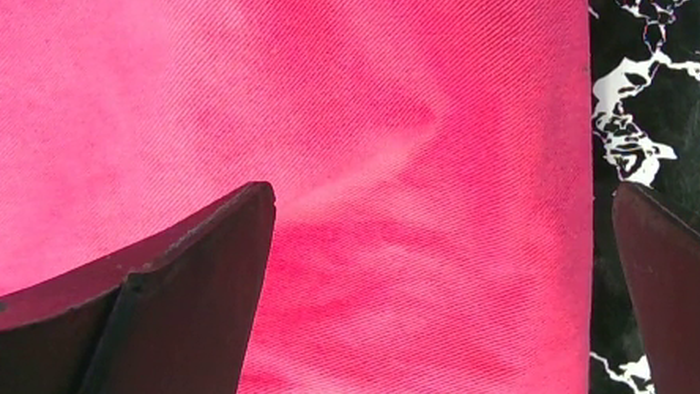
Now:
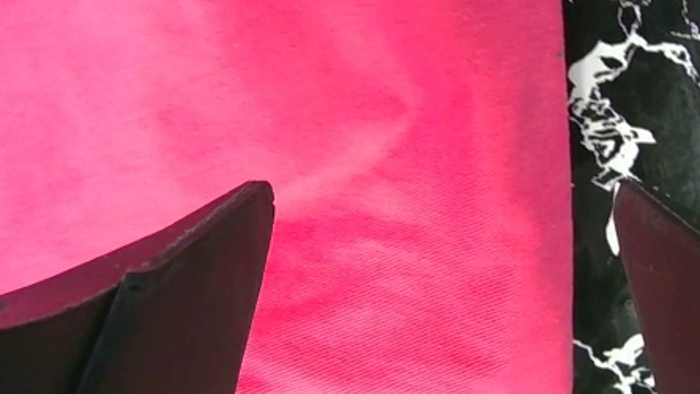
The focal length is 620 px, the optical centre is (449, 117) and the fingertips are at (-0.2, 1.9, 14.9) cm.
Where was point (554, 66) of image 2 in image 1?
[580, 81]
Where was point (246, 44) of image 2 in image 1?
[283, 51]
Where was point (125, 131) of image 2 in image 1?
[163, 130]
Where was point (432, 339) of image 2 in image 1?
[452, 344]
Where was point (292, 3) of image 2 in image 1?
[328, 12]
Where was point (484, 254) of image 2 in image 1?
[506, 262]
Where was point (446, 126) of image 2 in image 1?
[473, 136]
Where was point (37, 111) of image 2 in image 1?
[79, 108]
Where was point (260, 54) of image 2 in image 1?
[296, 60]
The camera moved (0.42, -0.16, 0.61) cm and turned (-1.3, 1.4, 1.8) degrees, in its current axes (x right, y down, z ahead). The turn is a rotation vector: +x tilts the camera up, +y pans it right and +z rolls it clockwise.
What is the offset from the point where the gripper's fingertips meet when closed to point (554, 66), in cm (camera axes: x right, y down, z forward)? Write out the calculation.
Match in image 1: (580, 81)
Lens distortion: small
Without the rotation = (580, 81) rotated by (1.3, -1.4, -1.8) degrees = (563, 63)
Disparity in x = 563 - 554 = 9 px, too small to triangulate
Depth by eye ≈ 20.1 cm
Right of the camera = (x - centre x) × depth / focal length = (554 - 449) × 20.1 / 620 = 3.4 cm
Down from the camera = (y - centre y) × depth / focal length = (66 - 117) × 20.1 / 620 = -1.7 cm
From the fingertips = (right, down, depth) - fingertips = (3.4, -1.7, 20.1) - (-0.2, 1.9, 14.9) = (3.6, -3.6, 5.2) cm
Would closing now pinch that exact spot? no
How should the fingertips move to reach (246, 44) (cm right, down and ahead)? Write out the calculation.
Match in image 1: (283, 51)
Lens distortion: small
Without the rotation = (283, 51) rotated by (1.3, -1.4, -1.8) degrees = (264, 42)
Disparity in x = 264 - 246 = 18 px
Pixels from centre = 264 - 449 = -185 px
Depth = (focal length × move right - pixels from centre × move ahead) / disparity = (620 × 0.42 - (-185) × 0.61) / 18 = (260.4 - (-112.85)) / 18 = 373.25 / 18 = 20.7 cm
Right of the camera = (x - centre x) × depth / focal length = (246 - 449) × 20.7 / 620 = -6.8 cm
Down from the camera = (y - centre y) × depth / focal length = (44 - 117) × 20.7 / 620 = -2.4 cm
From the fingertips = (right, down, depth) - fingertips = (-6.8, -2.4, 20.7) - (-0.2, 1.9, 14.9) = (-6.6, -4.3, 5.8) cm
Would closing now pinch that exact spot? no
